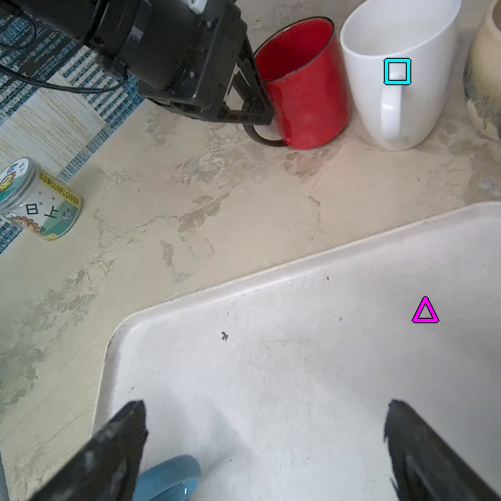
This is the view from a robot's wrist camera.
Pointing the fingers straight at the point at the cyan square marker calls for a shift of 10 centimetres to the right and 9 centimetres up.
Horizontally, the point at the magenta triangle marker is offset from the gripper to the right.
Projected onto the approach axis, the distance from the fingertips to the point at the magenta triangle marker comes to 12 centimetres.
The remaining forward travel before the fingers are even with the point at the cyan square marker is 18 centimetres.
